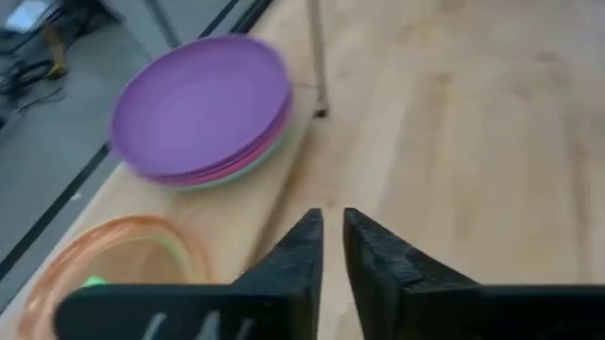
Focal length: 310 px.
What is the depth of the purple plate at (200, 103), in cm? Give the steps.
Real span ≈ 18.3 cm
Opposite edges: (118, 152), (279, 58)
Apparent span = √((279 - 118)² + (152 - 58)²) = 186 px
Depth = focal length · real span / apparent span = 310 · 18.3 / 186 = 30.5 cm
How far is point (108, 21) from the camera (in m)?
2.476
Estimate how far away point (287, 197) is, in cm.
34.7
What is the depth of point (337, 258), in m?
0.303
